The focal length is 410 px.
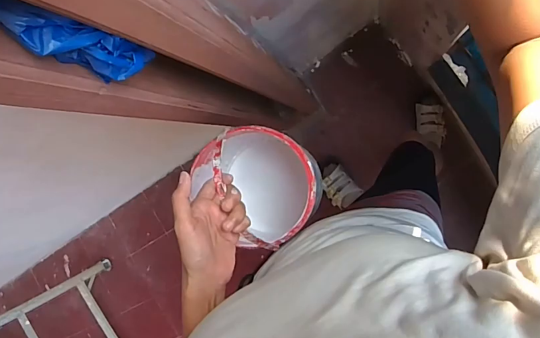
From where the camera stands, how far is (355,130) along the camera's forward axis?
56.15 inches

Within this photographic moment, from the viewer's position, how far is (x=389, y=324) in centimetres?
21.6

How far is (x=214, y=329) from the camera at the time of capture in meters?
0.302

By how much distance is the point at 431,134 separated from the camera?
49.68 inches

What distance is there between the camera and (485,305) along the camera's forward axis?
18.0 centimetres

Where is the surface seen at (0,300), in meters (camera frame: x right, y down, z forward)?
(-1.436, 0.808, 1.843)

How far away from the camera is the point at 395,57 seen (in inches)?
51.45

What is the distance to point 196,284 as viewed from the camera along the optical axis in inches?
15.95

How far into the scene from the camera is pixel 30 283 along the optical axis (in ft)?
5.688

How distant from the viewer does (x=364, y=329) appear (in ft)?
0.729

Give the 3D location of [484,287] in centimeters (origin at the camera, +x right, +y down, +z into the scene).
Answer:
(11.8, 6.6, 19.2)

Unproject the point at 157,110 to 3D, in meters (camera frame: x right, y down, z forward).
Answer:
(-0.133, -0.069, 0.469)
